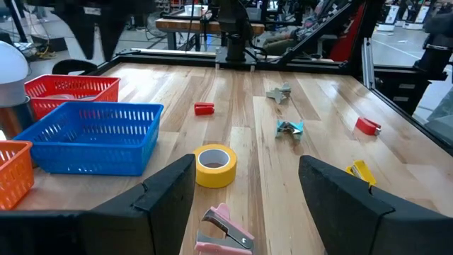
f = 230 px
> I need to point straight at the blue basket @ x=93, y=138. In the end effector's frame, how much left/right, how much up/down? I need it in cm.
In the tool frame, pointing the fingers straight at the blue basket @ x=93, y=138 calls for a shift of 22.9 centimeters to the left and 8.4 centimeters down.
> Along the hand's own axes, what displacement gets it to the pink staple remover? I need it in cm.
It's 0.2 centimeters to the left, 12.4 centimeters down and 7.2 centimeters forward.
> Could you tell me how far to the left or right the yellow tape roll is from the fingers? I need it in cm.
For the yellow tape roll: 2.7 centimeters to the left.
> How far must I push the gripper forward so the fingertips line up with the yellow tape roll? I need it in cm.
The yellow tape roll is 19.1 centimeters ahead.
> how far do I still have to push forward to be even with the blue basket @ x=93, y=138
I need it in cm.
Something like 24.6 centimeters.
